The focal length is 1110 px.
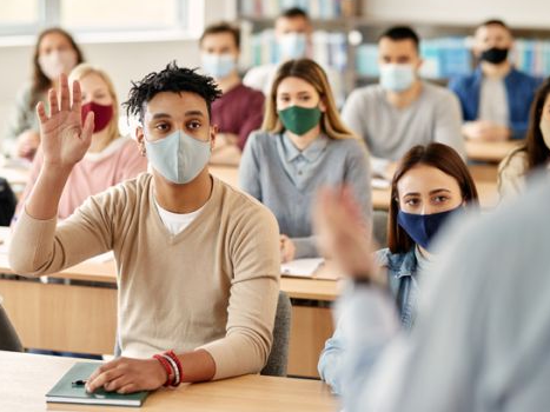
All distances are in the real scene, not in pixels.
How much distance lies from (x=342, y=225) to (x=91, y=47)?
744cm

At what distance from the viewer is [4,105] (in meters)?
7.78

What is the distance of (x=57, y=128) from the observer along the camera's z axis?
8.94 feet

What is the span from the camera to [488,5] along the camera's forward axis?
8.62 metres

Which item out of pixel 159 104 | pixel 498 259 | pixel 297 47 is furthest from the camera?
pixel 297 47

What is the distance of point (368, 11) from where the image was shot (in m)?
8.86

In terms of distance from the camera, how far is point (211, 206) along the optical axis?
287 cm

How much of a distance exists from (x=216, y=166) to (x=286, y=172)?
4.39ft

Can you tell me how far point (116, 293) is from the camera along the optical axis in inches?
143

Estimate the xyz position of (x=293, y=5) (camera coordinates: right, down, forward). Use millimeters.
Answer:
(150, -1594, 8833)

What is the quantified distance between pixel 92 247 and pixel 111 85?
1.87m

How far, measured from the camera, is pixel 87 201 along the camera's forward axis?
115 inches

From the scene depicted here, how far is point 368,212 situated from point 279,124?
0.61 meters

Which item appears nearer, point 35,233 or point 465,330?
point 465,330

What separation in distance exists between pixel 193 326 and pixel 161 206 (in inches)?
12.8

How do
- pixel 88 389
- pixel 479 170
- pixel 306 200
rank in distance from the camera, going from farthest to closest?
1. pixel 479 170
2. pixel 306 200
3. pixel 88 389

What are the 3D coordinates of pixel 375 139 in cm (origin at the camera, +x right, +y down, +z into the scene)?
(52, -35, 580)

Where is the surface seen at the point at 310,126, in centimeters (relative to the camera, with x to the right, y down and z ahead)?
(14, -31, 434)

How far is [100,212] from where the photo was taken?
291 centimetres

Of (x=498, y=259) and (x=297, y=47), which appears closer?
(x=498, y=259)

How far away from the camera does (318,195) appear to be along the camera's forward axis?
128 centimetres

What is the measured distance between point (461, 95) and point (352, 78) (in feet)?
6.14

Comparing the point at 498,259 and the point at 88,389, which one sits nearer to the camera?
the point at 498,259
